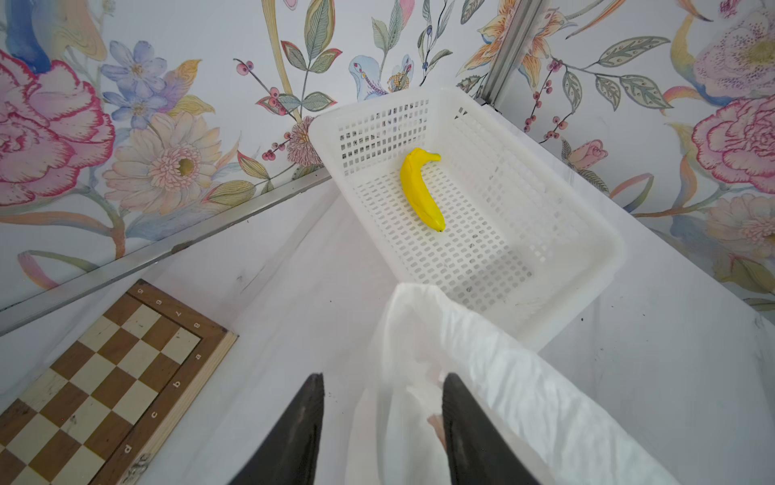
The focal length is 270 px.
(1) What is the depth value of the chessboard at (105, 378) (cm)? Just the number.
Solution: 25.3
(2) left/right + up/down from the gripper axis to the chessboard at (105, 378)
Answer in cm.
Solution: left 25.8, down 13.7
